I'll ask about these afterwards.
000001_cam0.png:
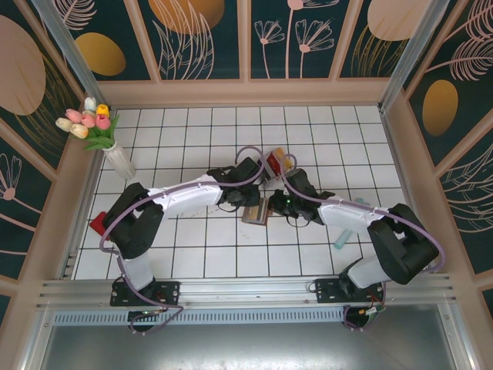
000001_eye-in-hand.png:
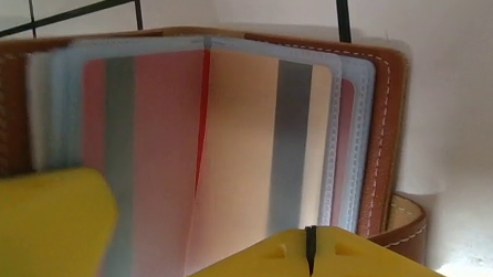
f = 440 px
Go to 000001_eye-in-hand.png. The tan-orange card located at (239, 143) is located 6.4 cm from the end effector's fingertips.
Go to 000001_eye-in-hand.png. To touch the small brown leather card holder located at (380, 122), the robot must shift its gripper 1.9 cm right, 1.1 cm up and 3.6 cm forward.
